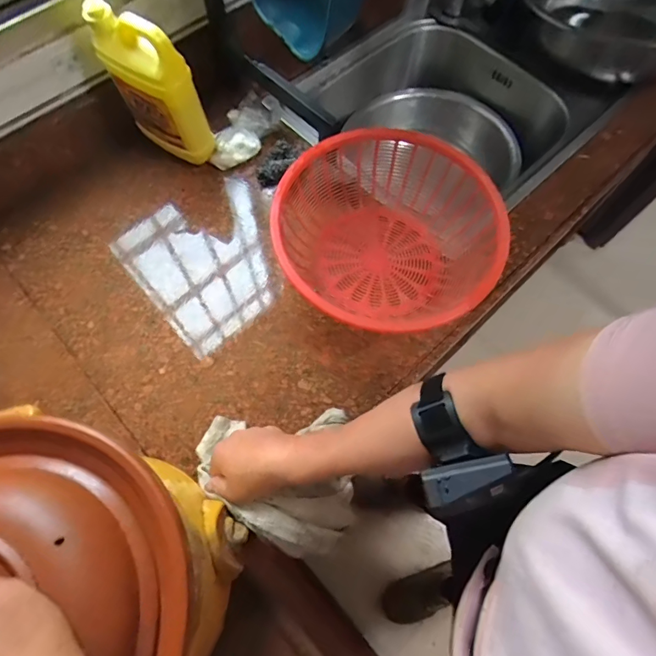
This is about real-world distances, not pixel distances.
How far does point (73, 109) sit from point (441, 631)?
132.2 cm

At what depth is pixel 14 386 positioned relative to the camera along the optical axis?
1.731ft

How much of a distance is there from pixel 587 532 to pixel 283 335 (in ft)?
1.327

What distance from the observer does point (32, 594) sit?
0.226m

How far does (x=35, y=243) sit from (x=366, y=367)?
49.0cm

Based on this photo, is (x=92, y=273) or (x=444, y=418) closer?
(x=444, y=418)

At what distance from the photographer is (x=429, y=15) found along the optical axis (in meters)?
0.818

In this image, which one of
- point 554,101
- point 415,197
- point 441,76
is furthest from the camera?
point 441,76

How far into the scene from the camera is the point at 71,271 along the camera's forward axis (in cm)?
59.0

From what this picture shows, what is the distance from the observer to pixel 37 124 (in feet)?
1.932

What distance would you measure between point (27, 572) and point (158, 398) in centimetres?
29.5

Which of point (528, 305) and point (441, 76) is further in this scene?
point (528, 305)

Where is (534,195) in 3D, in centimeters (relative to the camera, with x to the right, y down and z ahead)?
(31.5, -20.1, 65.6)

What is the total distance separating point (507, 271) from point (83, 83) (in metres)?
0.641

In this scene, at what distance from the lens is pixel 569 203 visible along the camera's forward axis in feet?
2.133

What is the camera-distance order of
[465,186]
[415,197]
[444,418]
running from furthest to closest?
[415,197]
[465,186]
[444,418]

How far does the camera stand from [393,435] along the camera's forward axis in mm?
353

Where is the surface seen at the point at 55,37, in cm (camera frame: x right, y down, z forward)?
(-34.0, -36.2, 54.4)

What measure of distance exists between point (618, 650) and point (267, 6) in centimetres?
64.1

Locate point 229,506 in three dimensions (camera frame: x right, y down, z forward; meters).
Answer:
(-0.096, 0.175, 0.421)

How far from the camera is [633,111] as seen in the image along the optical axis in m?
0.789

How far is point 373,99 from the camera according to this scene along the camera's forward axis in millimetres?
909

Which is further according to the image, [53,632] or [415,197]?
[415,197]
